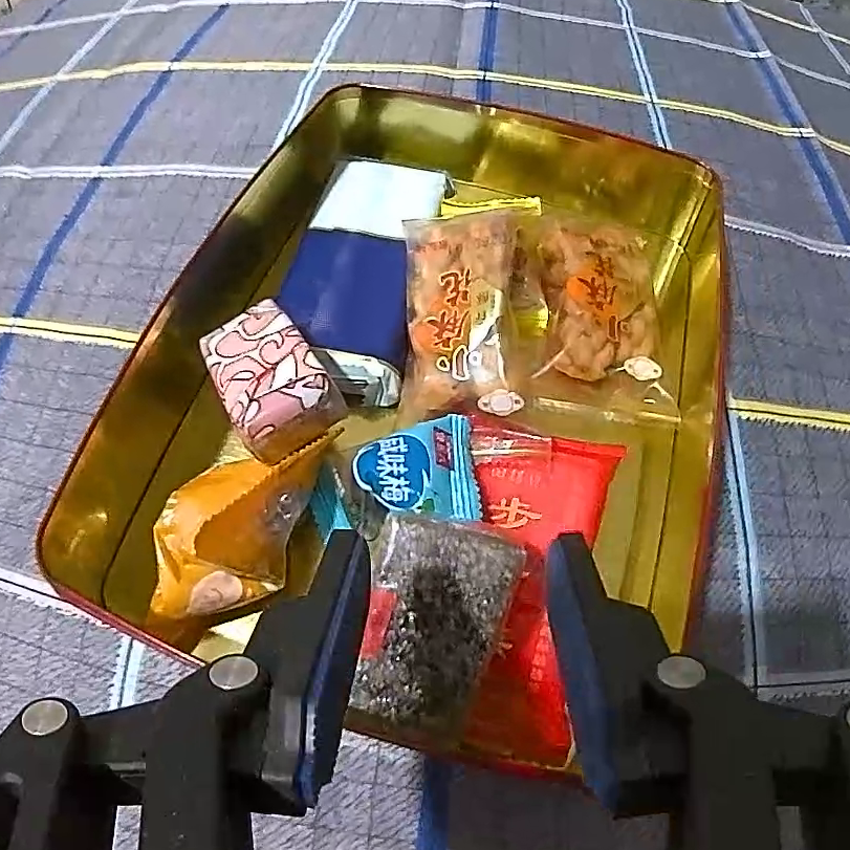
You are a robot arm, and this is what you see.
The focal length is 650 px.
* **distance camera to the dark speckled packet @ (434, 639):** 15cm
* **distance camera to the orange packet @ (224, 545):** 17cm
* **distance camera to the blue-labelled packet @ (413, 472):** 19cm
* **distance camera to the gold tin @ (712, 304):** 21cm
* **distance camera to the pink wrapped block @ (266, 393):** 18cm
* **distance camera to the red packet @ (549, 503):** 20cm
